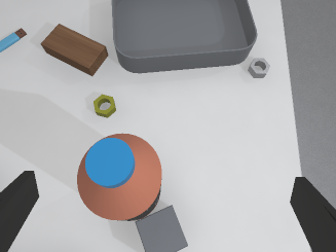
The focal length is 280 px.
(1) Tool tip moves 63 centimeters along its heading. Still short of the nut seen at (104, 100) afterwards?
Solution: No.
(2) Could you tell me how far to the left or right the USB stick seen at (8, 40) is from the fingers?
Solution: Just about 23.8 centimeters to the left.
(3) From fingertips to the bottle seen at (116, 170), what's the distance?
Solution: Something like 8.8 centimeters.
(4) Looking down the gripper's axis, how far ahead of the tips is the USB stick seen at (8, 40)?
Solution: 32.4 centimeters or so.
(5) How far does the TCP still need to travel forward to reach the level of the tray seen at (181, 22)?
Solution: Around 37.3 centimeters forward.
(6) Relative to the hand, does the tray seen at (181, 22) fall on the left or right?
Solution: Right, judging by the image.
